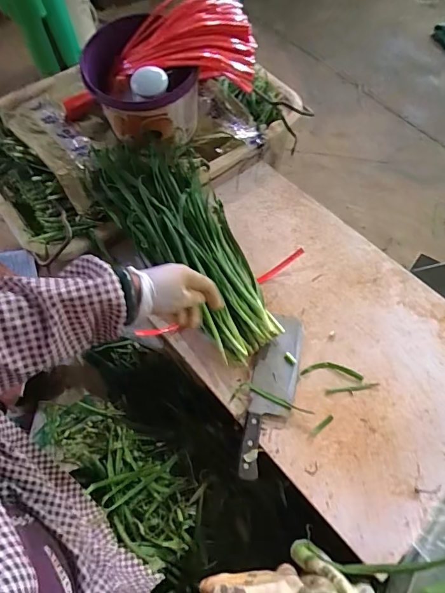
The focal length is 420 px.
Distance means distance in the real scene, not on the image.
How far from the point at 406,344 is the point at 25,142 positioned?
2.534 ft

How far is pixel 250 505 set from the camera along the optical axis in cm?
71.3

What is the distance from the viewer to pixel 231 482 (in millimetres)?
715

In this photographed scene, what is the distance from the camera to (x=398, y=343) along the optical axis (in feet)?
2.24

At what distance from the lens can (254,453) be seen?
1.957ft

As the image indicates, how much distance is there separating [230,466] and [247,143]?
62.3cm

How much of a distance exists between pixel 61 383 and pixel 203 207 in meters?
0.46

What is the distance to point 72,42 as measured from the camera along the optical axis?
1.27 meters

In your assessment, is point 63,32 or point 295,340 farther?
point 63,32

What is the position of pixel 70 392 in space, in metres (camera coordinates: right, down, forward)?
(-0.290, 0.183, 0.795)

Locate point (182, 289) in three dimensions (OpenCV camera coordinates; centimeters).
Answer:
(-4.9, -0.9, 51.7)

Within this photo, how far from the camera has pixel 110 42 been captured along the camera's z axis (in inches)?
30.19

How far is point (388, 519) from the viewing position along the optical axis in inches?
22.17

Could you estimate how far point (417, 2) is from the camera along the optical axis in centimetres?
161.1

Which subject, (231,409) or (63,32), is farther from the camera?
(63,32)

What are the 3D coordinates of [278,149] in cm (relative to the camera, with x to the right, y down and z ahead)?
(12.6, -32.9, 93.0)

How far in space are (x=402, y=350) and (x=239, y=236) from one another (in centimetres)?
35.2

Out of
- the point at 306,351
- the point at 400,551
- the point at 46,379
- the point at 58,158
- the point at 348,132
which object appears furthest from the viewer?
the point at 348,132

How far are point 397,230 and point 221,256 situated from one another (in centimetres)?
66.3

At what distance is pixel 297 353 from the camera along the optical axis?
68.3cm

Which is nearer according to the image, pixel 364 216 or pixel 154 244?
pixel 154 244

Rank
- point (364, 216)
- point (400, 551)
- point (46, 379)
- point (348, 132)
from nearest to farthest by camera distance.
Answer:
1. point (400, 551)
2. point (46, 379)
3. point (364, 216)
4. point (348, 132)

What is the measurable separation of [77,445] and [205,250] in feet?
1.30
